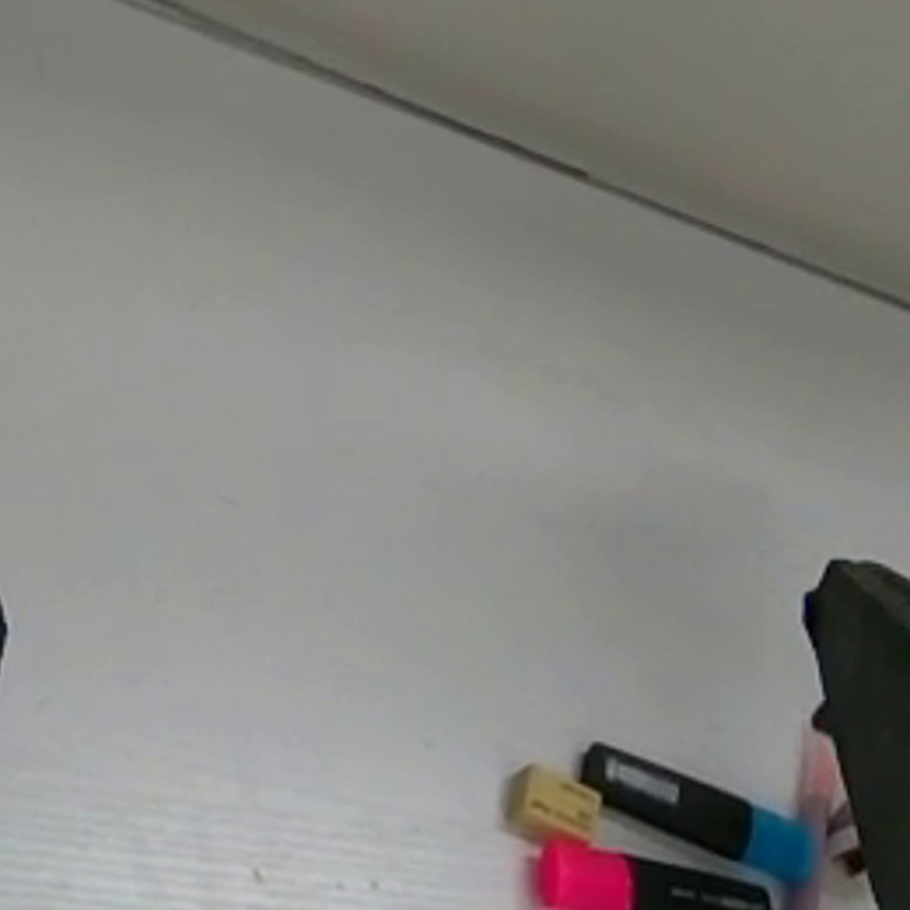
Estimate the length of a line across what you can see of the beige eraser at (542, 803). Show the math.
Physical span ≈ 3.6 cm
Endpoints: (509, 787), (594, 830)
Apparent span = √((594 - 509)² + (830 - 787)²) = 95 px
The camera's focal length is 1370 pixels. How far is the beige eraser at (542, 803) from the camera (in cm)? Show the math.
Depth = focal length × physical span / apparent span = 1370 × 3.6 / 95 = 51.9 cm
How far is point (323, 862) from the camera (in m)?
0.475
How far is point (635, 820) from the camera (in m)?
0.548
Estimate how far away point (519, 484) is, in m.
0.622
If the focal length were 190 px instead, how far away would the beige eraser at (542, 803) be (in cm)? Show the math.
Depth = focal length × physical span / apparent span = 190 × 3.6 / 95 = 7.2 cm
